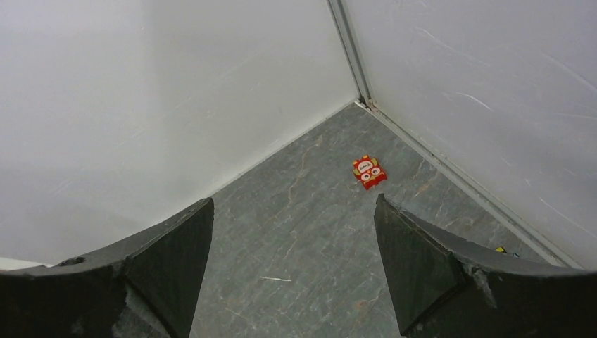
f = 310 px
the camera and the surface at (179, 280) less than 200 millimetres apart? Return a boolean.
True
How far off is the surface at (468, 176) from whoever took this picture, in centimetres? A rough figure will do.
54 centimetres
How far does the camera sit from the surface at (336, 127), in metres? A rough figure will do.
0.76 metres
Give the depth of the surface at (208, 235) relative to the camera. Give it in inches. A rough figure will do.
5 inches
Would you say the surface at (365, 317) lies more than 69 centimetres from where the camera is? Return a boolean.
False
